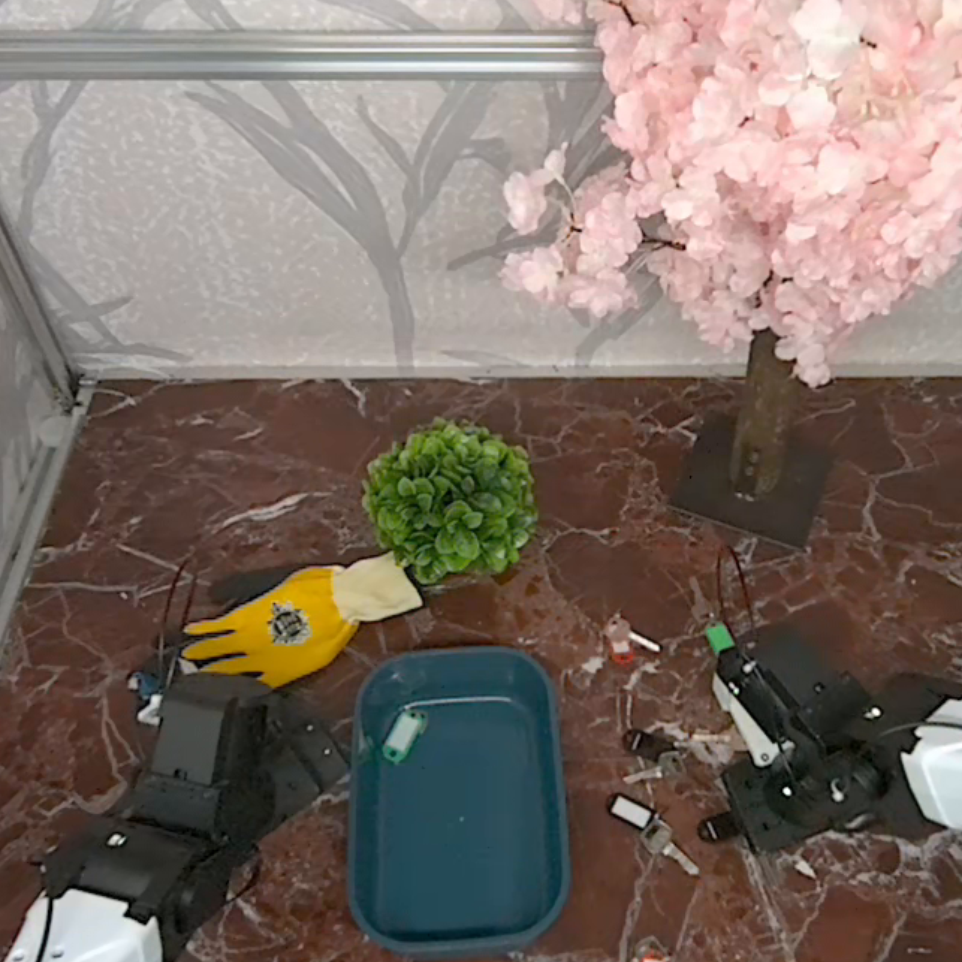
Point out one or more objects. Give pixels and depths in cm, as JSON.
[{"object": "green artificial potted plant", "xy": [452, 498], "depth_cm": 95.3}]
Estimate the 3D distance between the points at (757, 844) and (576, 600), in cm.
31.6
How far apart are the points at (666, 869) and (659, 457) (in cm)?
44.0
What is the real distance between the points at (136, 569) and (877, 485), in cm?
75.0
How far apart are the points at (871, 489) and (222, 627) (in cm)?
65.4
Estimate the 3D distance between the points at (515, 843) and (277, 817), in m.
0.21
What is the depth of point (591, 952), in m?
0.84
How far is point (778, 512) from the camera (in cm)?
111.6
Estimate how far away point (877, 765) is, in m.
0.64
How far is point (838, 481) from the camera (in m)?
1.15
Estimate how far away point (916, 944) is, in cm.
84.6
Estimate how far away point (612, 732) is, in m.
0.96
